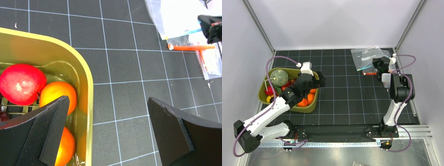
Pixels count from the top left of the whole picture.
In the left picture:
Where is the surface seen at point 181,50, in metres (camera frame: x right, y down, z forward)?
(0.274, -0.130, 0.530)

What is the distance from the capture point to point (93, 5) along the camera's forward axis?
0.437m

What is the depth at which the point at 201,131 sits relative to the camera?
0.210 feet

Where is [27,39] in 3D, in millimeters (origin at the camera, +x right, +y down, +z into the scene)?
(-121, -64, 195)

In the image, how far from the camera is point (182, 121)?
0.271 ft

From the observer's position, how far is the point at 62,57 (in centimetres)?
23.6

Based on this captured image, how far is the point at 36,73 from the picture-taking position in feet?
0.820

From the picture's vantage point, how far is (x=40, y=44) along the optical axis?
8.14 inches

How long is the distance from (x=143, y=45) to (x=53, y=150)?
1.431 feet

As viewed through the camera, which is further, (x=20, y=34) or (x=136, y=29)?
(x=136, y=29)

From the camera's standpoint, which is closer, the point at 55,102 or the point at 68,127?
the point at 55,102

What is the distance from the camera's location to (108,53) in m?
0.417

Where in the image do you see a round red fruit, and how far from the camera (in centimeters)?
(21,83), 23.5 centimeters

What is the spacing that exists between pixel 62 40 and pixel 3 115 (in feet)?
0.752

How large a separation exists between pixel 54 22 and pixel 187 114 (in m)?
0.409

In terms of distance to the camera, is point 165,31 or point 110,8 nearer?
point 110,8

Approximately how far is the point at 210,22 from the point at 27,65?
52.8cm

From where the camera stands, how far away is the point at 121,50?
436 mm
